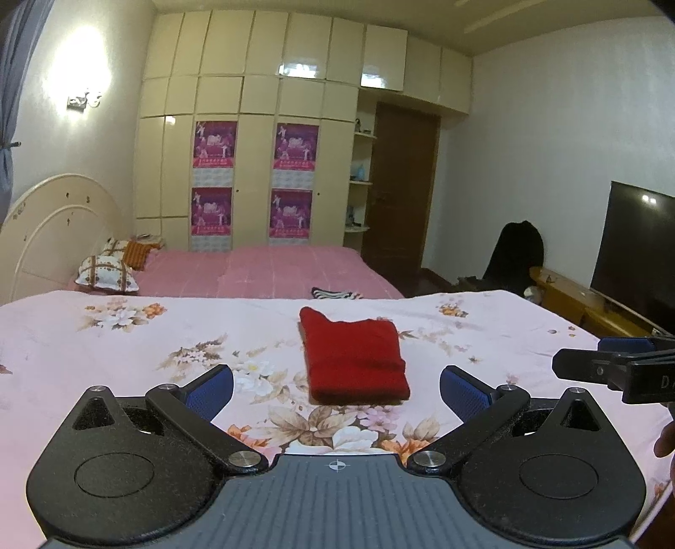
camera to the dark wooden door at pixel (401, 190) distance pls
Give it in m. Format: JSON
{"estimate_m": 3.70}

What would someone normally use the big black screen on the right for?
It is normally used for watching shows and videos.

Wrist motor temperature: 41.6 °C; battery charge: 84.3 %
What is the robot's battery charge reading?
84.3 %

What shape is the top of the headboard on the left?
A rounded arch

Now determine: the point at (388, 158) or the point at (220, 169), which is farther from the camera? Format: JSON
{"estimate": "point at (388, 158)"}

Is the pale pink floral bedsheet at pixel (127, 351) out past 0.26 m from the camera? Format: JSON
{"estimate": true}

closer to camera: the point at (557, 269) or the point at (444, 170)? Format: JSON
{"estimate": "point at (557, 269)"}

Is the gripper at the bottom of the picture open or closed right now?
The gripper is open, with a wide gap between its two fingers.

